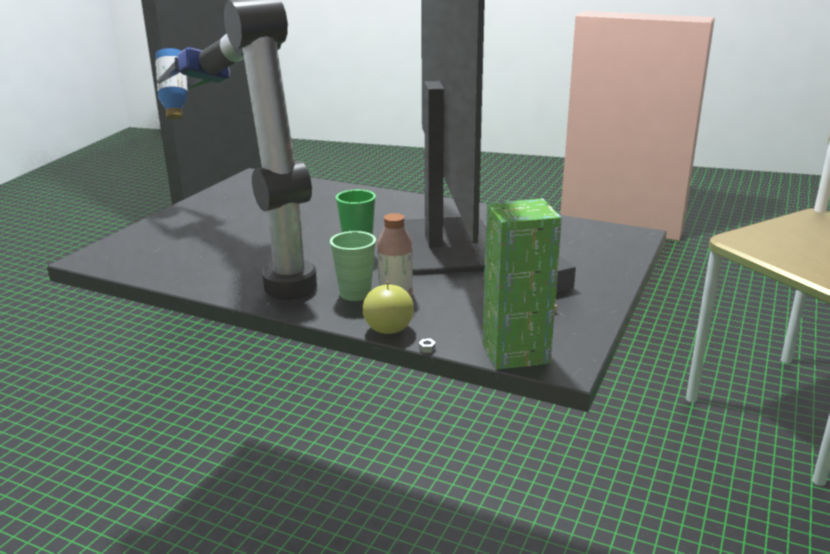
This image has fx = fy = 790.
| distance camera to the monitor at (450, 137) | 1.21 metres. |
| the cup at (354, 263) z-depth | 1.17 metres. |
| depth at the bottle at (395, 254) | 1.16 metres. |
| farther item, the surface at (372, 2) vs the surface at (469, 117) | The surface at (372, 2). |
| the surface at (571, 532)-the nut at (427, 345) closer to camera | The nut at (427, 345). |
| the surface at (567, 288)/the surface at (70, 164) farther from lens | The surface at (70, 164). |
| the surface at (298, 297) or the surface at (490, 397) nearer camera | The surface at (298, 297). |
